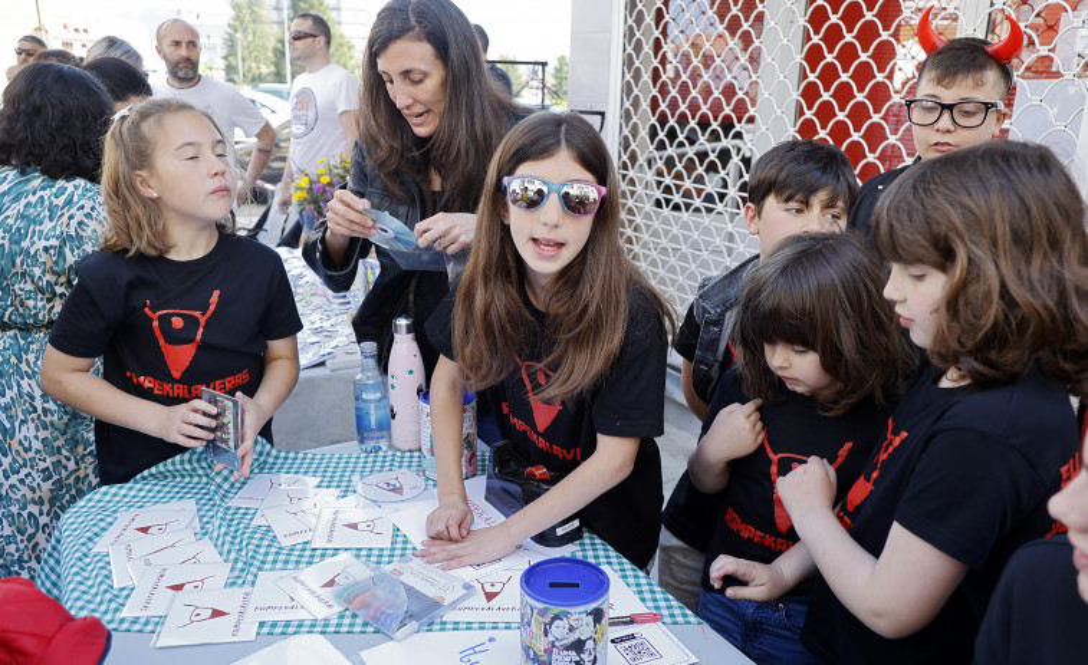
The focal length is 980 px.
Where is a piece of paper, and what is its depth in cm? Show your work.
Pixel: (173, 585)
Endpoints: (121, 612), (229, 565)
Span in the image = sqrt((229 - 121)^2 + (612 - 565)^2) = 118 px
True span: about 16.2 cm
Depth = focal length * true span / span in the image = 980 * 16.2 / 118 = 134.5 cm
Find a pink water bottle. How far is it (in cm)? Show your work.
Pixel: (406, 385)
Endpoints: (404, 316), (407, 448)
Span in the image = sqrt((407 - 404)^2 + (448 - 316)^2) = 132 px
True span: about 23.8 cm
Depth = focal length * true span / span in the image = 980 * 23.8 / 132 = 176.7 cm
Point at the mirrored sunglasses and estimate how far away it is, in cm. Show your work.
Pixel: (544, 188)
Endpoints: (503, 188), (602, 198)
Span in the image = sqrt((602 - 503)^2 + (198 - 188)^2) = 100 px
True span: about 14.8 cm
Depth = focal length * true span / span in the image = 980 * 14.8 / 100 = 145.0 cm
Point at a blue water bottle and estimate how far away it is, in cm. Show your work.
Pixel: (371, 402)
Endpoints: (368, 342), (374, 451)
Span in the image = sqrt((374 - 368)^2 + (451 - 342)^2) = 109 px
True span: about 20.1 cm
Depth = focal length * true span / span in the image = 980 * 20.1 / 109 = 180.7 cm
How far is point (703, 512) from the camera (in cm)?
169.4
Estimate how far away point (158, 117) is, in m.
1.727
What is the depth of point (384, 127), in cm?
187.8
